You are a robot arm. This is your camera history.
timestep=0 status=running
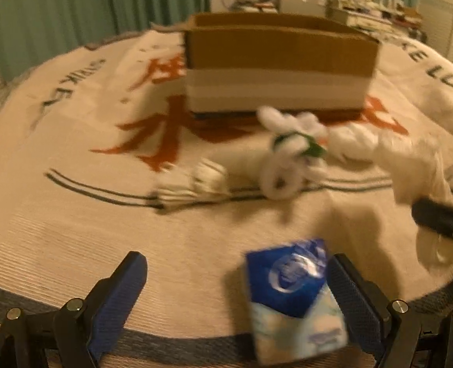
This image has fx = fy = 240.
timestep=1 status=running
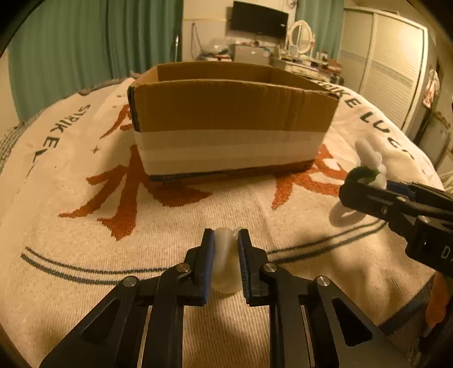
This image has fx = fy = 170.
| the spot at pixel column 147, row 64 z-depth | 155.5 centimetres. |
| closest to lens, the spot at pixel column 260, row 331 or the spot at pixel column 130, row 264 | The spot at pixel column 260, row 331. |
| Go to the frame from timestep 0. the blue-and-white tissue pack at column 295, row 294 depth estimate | 12.1 centimetres. |
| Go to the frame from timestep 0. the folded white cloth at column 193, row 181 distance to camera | 18.9 centimetres. |
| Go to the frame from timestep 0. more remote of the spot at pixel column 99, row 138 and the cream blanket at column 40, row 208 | The spot at pixel column 99, row 138. |
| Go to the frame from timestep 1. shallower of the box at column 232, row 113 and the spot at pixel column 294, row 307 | The spot at pixel column 294, row 307. |
